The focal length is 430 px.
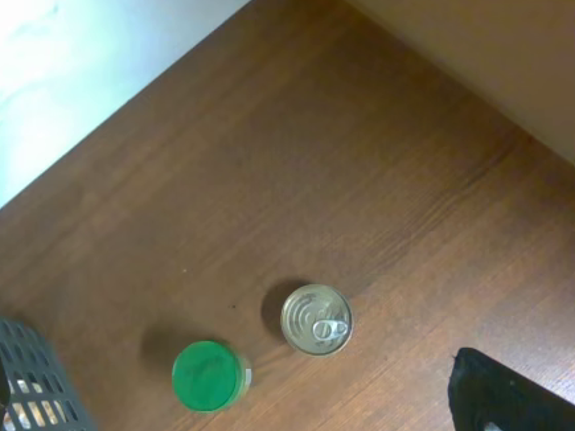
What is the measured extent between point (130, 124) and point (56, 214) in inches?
6.54

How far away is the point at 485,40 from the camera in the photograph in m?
0.491

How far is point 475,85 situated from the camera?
0.555 m

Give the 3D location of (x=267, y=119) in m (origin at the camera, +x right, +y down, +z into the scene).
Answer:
(-0.028, -0.130, 0.582)

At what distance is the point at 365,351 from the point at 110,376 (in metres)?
0.300

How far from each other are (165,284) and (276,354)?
0.160 meters

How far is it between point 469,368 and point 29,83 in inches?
21.92

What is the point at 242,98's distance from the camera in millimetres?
597

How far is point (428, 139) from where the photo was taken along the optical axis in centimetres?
55.2

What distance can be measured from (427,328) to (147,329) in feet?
1.055

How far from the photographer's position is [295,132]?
572mm

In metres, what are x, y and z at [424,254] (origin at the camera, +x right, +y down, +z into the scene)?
(0.153, 0.044, 0.509)

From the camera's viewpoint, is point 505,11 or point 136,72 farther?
point 136,72

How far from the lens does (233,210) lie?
1.789ft

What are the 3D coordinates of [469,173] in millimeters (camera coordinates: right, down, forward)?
(212, -49, 534)

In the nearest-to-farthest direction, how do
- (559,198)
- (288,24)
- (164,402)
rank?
(164,402), (559,198), (288,24)

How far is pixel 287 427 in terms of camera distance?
18.27 inches

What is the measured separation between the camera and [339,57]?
0.602 metres

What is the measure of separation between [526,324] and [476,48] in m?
0.306

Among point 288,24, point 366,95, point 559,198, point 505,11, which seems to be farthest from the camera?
point 288,24

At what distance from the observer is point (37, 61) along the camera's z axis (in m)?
0.470

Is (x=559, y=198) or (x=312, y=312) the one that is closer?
(x=312, y=312)
